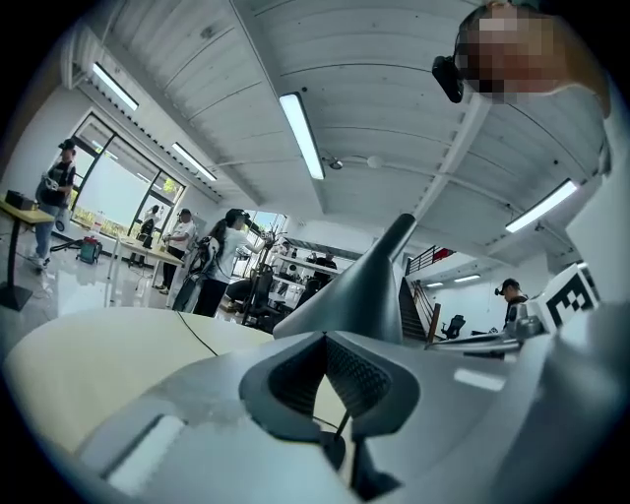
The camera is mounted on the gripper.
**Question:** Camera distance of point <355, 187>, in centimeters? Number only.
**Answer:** 204.4

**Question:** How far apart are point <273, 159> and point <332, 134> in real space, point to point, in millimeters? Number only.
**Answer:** 992

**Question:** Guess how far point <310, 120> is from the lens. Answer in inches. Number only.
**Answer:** 47.8

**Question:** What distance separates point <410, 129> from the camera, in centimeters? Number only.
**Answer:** 97.9

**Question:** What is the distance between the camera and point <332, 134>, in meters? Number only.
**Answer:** 1.324

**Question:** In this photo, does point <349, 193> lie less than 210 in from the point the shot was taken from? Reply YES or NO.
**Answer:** YES

